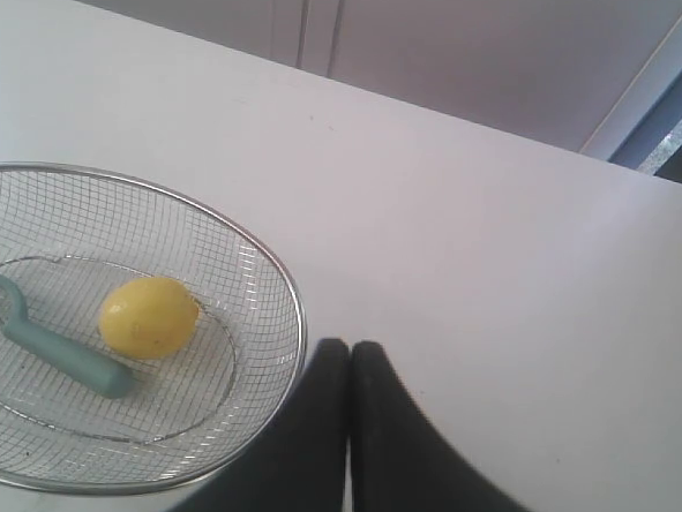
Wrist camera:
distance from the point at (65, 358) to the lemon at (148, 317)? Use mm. 74
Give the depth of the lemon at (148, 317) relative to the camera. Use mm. 401
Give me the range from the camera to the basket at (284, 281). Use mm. 421
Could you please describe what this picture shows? A round wire mesh basket holding a yellow lemon-like object and a teal-handled tool sits on a white surface, with a dark gripper reaching in from the bottom edge.
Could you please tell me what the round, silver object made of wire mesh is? It is a wire mesh basket.
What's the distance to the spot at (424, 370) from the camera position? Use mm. 460
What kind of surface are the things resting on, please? A plain white tabletop
